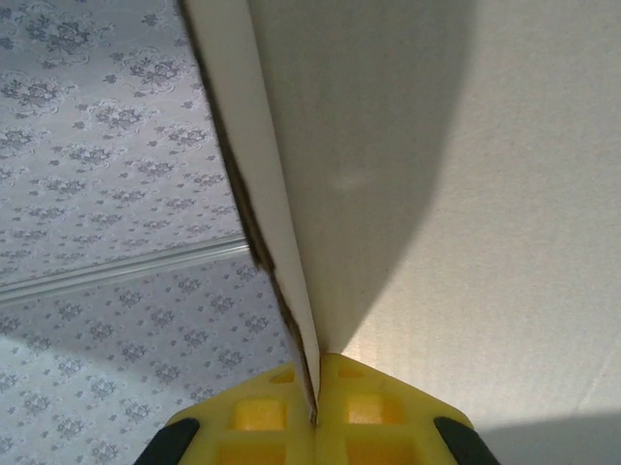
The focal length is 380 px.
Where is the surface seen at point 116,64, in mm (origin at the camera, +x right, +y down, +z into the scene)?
(-201, -174, 387)

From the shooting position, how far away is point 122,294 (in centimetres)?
83.2

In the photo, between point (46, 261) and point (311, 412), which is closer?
point (311, 412)

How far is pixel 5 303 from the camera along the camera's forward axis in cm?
82.5

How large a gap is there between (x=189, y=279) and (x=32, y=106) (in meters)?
0.50

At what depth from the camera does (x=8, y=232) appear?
0.62 metres

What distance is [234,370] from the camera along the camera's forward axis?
0.77 m

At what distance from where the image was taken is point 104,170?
539mm

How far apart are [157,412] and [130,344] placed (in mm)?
151

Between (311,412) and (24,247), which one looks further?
(24,247)

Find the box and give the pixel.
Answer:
(466, 194)

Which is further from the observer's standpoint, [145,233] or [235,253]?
[235,253]

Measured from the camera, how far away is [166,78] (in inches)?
16.40

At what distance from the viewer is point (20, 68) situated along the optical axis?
0.37m

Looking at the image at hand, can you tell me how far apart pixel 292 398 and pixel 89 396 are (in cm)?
86.7

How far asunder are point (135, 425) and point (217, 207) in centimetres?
45.7

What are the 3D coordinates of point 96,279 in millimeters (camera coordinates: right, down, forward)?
(-476, 103, 832)

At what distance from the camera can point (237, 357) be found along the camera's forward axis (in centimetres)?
77.7
